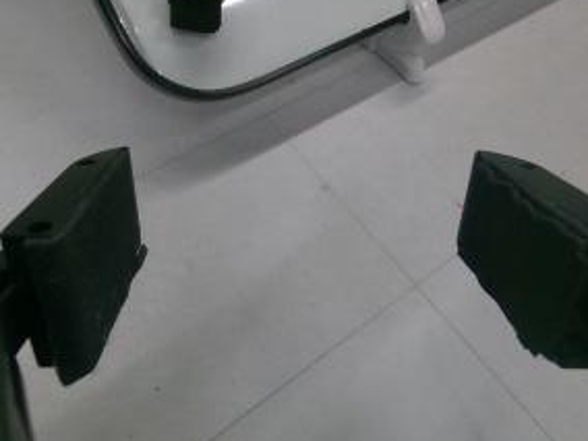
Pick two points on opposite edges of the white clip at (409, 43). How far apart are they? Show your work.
Actual span ≈ 3.1 cm
Opposite edges: (390, 62), (440, 13)
Span in pixels = √((440 - 390)² + (62 - 13)²) = 70 px
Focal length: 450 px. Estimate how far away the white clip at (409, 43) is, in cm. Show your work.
Depth = focal length · actual span / span in pixels = 450 · 3.1 / 70 = 19.9 cm
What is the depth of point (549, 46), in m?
0.23
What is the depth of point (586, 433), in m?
0.14
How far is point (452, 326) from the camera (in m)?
0.15
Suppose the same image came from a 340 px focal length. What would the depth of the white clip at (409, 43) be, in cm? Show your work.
Depth = focal length · actual span / span in pixels = 340 · 3.1 / 70 = 15.1 cm
